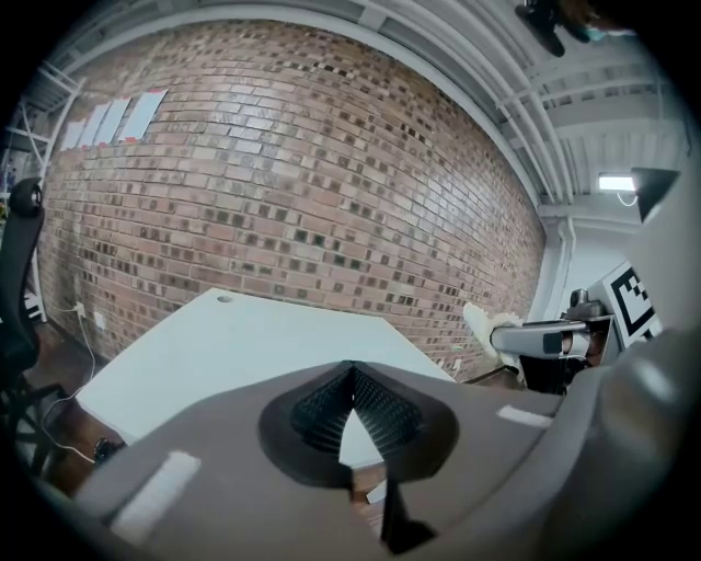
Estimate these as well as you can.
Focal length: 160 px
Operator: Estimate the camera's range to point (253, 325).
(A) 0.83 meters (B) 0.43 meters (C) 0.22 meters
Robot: (B) 0.43 meters
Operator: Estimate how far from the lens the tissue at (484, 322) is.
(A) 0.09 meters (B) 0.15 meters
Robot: (B) 0.15 meters
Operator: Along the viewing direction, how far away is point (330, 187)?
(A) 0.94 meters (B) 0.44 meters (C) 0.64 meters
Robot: (C) 0.64 meters
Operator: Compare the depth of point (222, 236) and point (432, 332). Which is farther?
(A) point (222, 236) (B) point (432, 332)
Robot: (B) point (432, 332)
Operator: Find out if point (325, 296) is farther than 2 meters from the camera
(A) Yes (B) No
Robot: (B) No
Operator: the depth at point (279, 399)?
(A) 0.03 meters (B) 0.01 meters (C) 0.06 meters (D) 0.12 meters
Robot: (C) 0.06 meters
